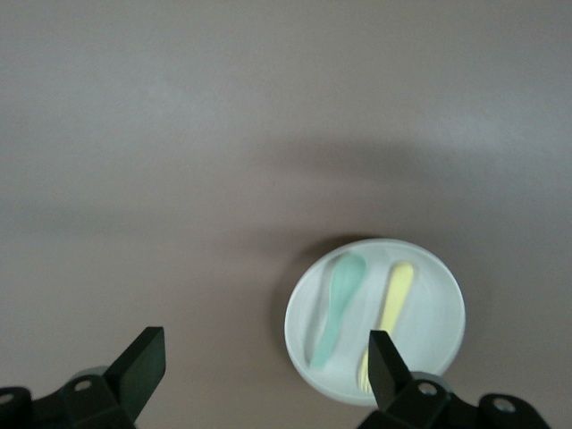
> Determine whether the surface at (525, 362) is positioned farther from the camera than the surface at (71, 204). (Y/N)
Y
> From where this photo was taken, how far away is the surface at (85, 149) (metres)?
~0.348m
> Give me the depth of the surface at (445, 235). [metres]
~0.385m
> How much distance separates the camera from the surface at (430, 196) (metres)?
~0.373m
